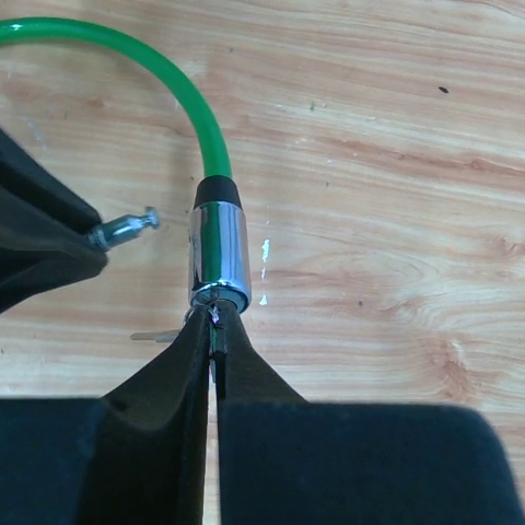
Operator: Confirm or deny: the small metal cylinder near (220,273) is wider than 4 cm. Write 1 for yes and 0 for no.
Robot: 0
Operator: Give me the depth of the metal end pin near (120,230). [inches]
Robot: around 6.9 in
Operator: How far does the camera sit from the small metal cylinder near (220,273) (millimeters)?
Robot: around 154 mm
